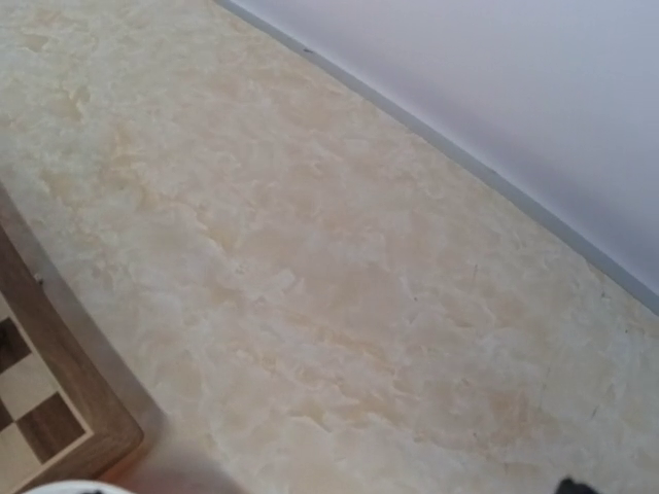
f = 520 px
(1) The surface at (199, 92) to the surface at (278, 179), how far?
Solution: 5.0 inches
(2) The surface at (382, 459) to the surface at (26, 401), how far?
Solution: 8.4 inches
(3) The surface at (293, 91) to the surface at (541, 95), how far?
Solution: 8.8 inches
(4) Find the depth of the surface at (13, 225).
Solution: 14.2 inches
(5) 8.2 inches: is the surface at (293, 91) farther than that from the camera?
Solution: yes
